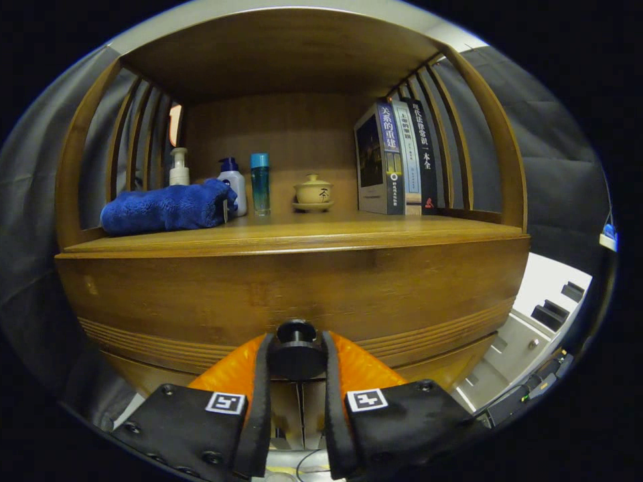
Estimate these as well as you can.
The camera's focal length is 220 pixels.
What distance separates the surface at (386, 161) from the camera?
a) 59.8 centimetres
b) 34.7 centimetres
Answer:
b)
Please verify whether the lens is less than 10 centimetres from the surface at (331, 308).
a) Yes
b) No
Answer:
b)
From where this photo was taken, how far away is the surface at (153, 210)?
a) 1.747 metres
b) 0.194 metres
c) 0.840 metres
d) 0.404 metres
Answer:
b)
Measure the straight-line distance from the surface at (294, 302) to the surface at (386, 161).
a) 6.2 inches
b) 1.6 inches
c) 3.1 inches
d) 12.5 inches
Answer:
d)
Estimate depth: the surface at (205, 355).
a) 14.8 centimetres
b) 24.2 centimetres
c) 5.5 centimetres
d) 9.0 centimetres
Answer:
a)
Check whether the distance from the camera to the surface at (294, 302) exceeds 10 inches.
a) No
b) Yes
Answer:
a)
